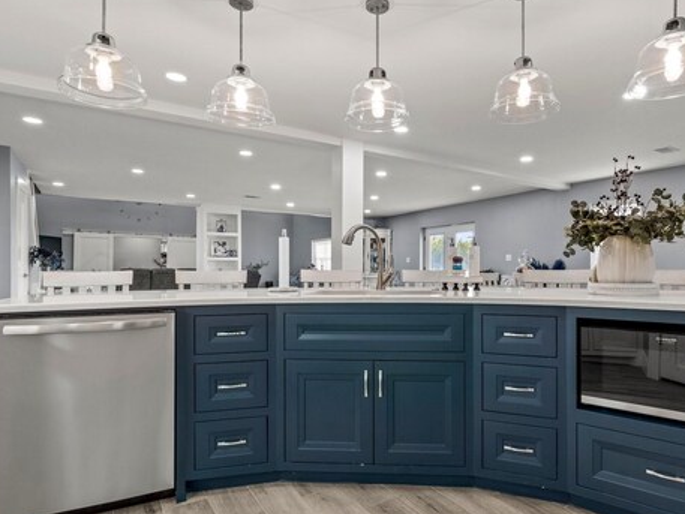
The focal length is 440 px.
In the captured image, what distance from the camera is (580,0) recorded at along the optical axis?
7.47 ft

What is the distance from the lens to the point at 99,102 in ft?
8.02

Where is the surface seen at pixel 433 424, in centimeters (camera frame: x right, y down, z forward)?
(42, 76, 194)

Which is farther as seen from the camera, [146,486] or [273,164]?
[273,164]

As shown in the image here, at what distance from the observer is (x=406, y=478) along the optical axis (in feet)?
6.53

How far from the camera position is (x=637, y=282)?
1823mm

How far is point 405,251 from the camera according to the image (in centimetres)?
1134

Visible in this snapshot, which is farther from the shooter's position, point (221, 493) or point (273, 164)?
point (273, 164)

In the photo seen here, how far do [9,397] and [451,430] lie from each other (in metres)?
1.71

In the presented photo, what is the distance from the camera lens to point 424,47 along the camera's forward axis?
2907 mm

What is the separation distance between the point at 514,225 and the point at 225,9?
22.8 ft

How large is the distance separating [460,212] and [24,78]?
7.84 meters

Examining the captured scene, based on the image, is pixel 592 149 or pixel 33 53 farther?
pixel 592 149

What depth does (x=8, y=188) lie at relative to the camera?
5505 millimetres

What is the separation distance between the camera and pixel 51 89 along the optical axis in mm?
3661

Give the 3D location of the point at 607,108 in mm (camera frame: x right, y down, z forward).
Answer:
(2363, -1317, 3750)

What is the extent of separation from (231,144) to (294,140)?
3.06 feet

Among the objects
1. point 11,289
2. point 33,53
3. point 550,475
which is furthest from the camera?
point 11,289

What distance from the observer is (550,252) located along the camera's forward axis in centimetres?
746

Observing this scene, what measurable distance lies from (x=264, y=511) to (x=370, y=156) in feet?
14.3

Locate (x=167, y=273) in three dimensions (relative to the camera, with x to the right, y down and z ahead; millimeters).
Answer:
(-2751, 282, 7494)

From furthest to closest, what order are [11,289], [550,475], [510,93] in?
[11,289] > [510,93] > [550,475]

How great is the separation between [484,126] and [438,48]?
1716mm
